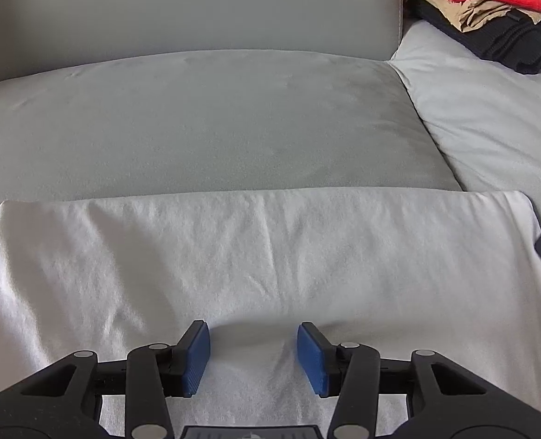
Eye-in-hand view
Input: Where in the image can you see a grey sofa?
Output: 176,118
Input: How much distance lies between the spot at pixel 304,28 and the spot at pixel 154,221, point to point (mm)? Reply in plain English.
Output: About 387 millimetres.
